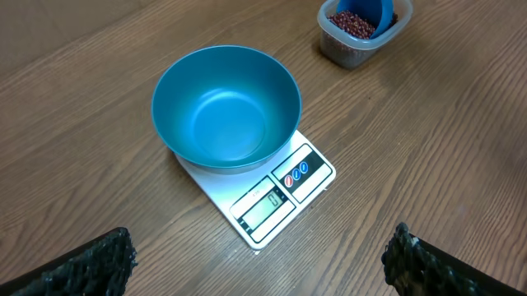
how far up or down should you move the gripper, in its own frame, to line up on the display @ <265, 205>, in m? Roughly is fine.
Down 0.14 metres
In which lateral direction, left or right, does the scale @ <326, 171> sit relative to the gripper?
Right
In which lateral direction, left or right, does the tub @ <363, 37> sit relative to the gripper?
Right
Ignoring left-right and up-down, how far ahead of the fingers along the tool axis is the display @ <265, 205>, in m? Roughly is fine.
0.20 metres
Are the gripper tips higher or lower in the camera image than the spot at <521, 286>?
Higher
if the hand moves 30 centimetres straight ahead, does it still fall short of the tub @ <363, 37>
Yes
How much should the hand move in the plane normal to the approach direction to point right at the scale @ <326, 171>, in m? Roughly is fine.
Right 0.08 metres; down 0.12 metres
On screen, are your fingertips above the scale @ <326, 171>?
No
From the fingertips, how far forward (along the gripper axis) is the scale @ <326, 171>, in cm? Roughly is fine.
24 centimetres
